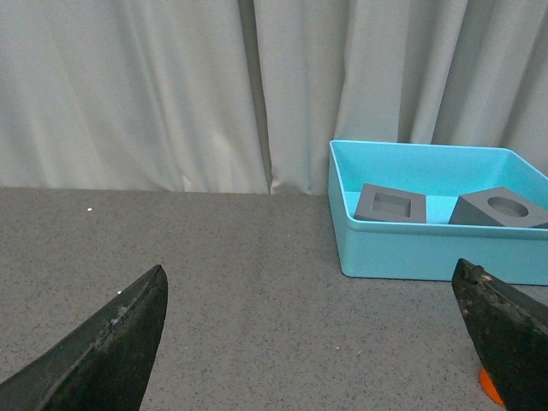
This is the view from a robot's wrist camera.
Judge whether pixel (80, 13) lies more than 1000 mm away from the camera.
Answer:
No
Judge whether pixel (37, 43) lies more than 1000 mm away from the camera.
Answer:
No
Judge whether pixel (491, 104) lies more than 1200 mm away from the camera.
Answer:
No
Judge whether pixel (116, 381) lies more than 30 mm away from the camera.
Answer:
Yes
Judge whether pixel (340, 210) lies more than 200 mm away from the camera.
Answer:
Yes
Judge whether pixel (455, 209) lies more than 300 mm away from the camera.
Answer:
Yes
